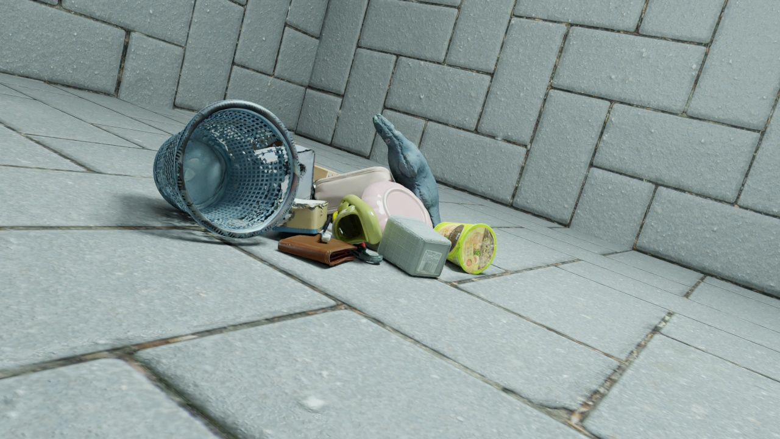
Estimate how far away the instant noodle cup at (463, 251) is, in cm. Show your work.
Edges: (433, 228), (492, 229)
True size ≈ 13.1 cm
Size in the image = sqrt((492 - 433)^2 + (229 - 228)^2) = 59 px
Focal length ≈ 560 px
Depth = focal length * true size / size in the image = 560 * 13.1 / 59 = 124.3 cm
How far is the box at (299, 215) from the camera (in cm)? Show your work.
Edges: (273, 229), (321, 228)
True size ≈ 9.5 cm
Size in the image = sqrt((321 - 273)^2 + (229 - 228)^2) = 48 px
Depth = focal length * true size / size in the image = 560 * 9.5 / 48 = 110.8 cm
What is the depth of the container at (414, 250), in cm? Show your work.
Edges: (381, 237), (446, 259)
True size ≈ 13.4 cm
Size in the image = sqrt((446 - 381)^2 + (259 - 237)^2) = 69 px
Depth = focal length * true size / size in the image = 560 * 13.4 / 69 = 108.8 cm
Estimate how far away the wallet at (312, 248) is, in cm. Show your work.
Edges: (285, 238), (353, 259)
True size ≈ 12.8 cm
Size in the image = sqrt((353 - 285)^2 + (259 - 238)^2) = 71 px
Depth = focal length * true size / size in the image = 560 * 12.8 / 71 = 101.0 cm
